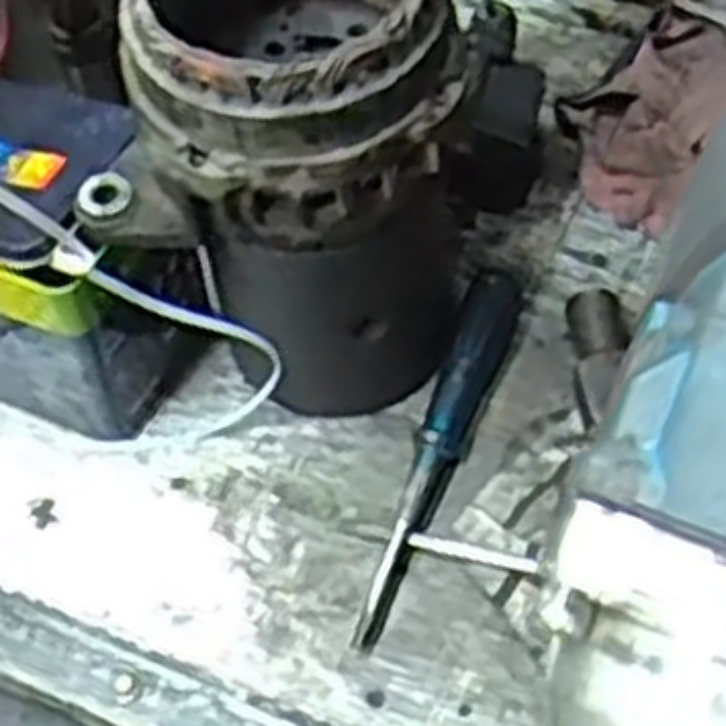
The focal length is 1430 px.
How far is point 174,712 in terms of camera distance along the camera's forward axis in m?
0.638

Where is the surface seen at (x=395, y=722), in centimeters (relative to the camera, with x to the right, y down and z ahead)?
(1.5, 15.1, 62.2)

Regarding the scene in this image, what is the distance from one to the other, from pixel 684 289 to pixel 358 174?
0.364m

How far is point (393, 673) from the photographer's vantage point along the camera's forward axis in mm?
634

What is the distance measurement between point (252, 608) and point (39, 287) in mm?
170

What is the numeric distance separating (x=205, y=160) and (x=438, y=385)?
0.198 metres

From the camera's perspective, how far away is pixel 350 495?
68.6cm

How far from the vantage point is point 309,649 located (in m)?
0.644

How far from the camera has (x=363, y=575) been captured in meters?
0.658

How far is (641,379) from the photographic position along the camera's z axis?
20.2 centimetres

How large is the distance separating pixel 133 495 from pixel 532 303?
0.224 metres

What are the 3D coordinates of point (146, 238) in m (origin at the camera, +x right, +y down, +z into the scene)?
(-0.090, -0.052, 0.605)

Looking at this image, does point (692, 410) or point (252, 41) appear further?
point (252, 41)

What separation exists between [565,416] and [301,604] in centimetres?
15.5

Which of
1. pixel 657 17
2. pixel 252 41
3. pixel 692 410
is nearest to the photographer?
pixel 692 410

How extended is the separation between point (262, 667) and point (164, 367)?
0.541 feet

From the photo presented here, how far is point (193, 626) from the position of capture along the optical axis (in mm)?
655

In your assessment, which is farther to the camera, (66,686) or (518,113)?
(518,113)

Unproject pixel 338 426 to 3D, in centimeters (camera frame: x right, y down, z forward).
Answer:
(-1.1, 3.0, 70.7)

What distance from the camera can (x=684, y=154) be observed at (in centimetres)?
74.9

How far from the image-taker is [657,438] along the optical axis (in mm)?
198

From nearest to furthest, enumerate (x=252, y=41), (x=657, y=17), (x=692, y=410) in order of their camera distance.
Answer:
(x=692, y=410)
(x=252, y=41)
(x=657, y=17)
